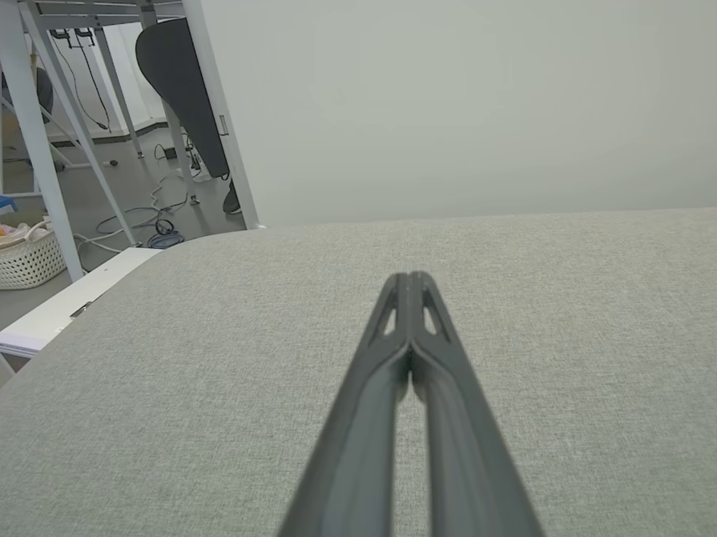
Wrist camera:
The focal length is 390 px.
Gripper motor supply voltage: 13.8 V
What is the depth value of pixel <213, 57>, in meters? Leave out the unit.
0.645
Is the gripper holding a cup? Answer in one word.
No
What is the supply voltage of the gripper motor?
The gripper motor supply voltage is 13.8 V.
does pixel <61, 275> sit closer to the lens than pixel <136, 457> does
no
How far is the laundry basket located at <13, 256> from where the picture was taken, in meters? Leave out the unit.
1.177
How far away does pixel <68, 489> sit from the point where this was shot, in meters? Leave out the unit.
0.240
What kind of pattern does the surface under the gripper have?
Fine grey speckles
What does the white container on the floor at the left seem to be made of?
Plastic
